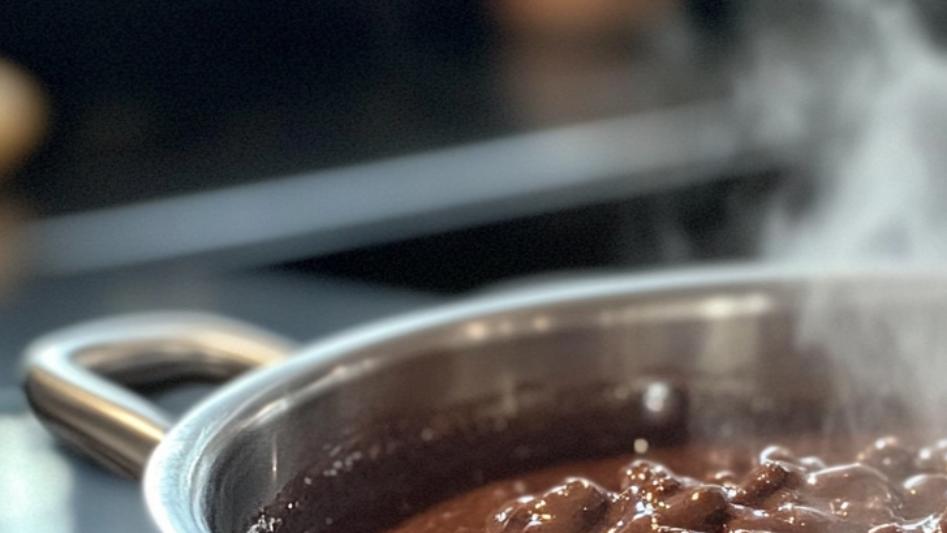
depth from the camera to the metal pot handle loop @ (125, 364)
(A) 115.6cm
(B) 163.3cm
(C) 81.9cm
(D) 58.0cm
D
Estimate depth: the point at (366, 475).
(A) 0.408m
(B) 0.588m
B
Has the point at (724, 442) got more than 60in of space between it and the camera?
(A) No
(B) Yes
A
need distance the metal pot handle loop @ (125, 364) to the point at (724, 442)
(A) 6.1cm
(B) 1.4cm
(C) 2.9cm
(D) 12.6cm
D
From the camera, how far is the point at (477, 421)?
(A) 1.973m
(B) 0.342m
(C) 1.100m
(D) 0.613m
D
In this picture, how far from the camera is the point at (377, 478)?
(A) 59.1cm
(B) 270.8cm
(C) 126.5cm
A
